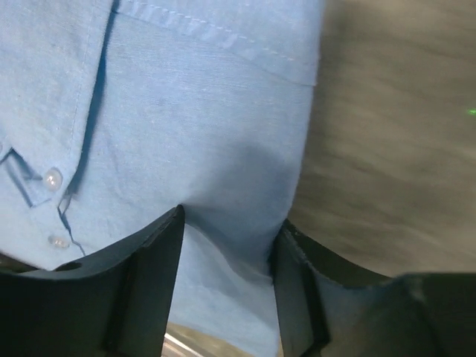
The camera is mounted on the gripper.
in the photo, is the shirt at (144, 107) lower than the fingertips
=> no
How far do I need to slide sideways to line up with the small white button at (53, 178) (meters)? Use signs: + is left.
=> 0.119
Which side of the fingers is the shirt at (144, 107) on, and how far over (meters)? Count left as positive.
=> 0.042
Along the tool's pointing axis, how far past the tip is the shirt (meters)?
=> 0.041
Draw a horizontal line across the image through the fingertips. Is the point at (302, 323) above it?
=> no
